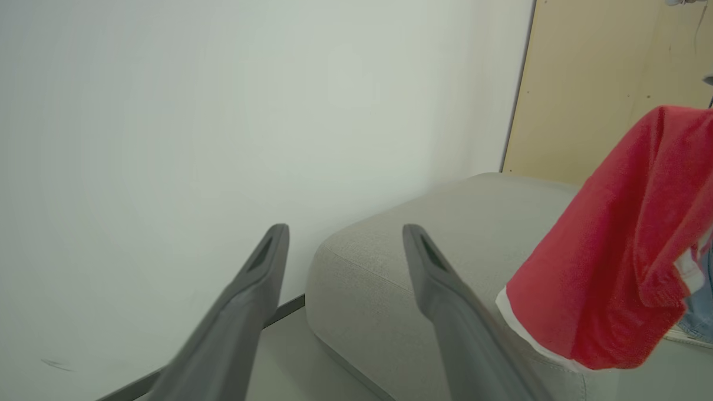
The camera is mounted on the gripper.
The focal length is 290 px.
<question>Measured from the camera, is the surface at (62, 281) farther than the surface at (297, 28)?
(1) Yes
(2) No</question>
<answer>(2) No</answer>
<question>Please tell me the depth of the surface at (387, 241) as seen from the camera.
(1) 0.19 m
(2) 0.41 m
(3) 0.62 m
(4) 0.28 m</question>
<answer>(3) 0.62 m</answer>
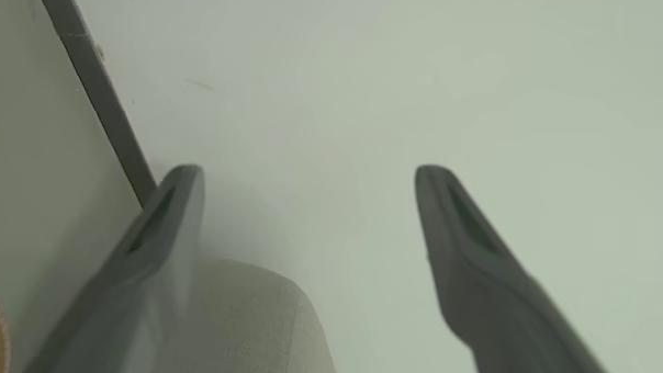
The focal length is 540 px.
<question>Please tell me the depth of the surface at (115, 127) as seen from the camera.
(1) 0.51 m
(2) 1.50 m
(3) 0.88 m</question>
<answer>(3) 0.88 m</answer>
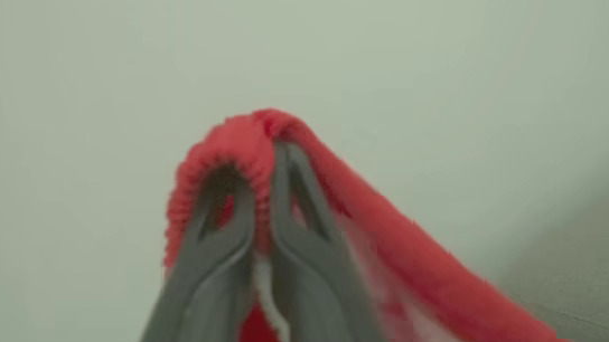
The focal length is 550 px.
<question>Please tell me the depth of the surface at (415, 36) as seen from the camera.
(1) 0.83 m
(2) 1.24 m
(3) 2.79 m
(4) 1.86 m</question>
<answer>(1) 0.83 m</answer>
